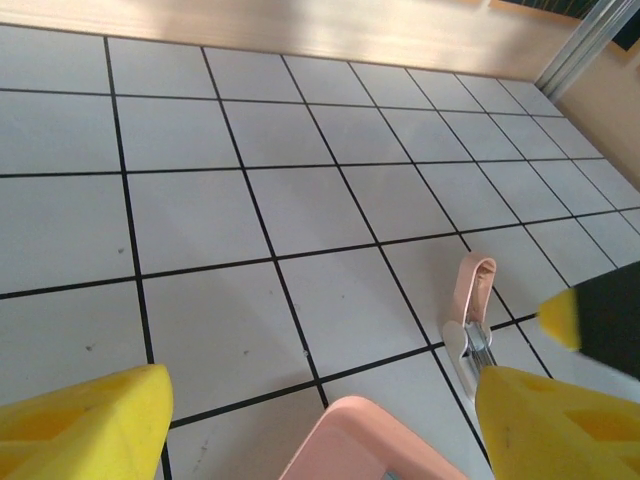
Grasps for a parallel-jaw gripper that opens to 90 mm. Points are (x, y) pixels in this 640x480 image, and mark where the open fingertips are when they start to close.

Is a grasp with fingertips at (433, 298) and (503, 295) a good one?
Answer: Yes

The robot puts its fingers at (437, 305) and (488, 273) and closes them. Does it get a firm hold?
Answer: Yes

